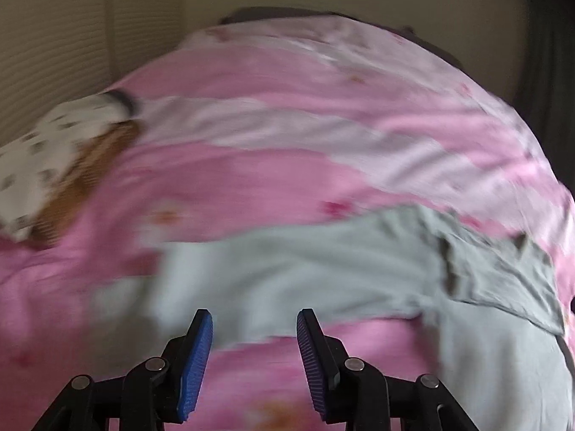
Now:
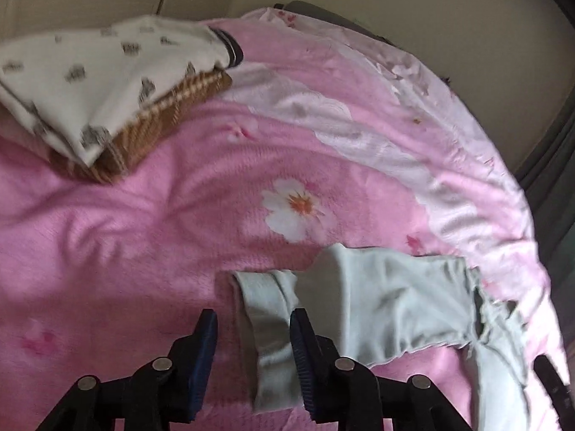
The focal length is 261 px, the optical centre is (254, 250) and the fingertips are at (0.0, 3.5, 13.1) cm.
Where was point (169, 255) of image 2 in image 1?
[69, 286]
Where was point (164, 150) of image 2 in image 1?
[89, 207]
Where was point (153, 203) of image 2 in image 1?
[82, 250]
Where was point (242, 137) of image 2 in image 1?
[140, 174]
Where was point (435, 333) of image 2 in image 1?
[344, 307]
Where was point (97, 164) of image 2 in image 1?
[36, 237]
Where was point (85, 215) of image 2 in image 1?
[29, 272]
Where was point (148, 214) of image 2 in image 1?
[77, 259]
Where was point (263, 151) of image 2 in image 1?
[151, 181]
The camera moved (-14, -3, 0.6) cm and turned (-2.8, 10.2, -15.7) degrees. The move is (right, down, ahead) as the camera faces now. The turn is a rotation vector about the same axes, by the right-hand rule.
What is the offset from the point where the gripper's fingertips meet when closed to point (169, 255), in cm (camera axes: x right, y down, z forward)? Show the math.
Match in image 1: (69, 286)
Lens distortion: too large to triangulate
Estimated depth ~ 14.8 cm
Right of the camera ~ -5.0 cm
Down from the camera ~ 0.3 cm
Offset = (right, down, depth) - fingertips = (-5.0, 0.3, 14.8) - (0.0, 3.5, 13.1) = (-5.0, -3.2, 1.7) cm
Between the fingers? no
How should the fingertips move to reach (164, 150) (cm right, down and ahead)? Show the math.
Match in image 1: (89, 207)
Lens distortion: too large to triangulate
Estimated depth ~ 22.0 cm
Right of the camera ~ -8.3 cm
Down from the camera ~ -9.3 cm
Offset = (right, down, depth) - fingertips = (-8.3, -9.3, 22.0) - (0.0, 3.5, 13.1) = (-8.3, -12.8, 8.9) cm
Between the fingers? no
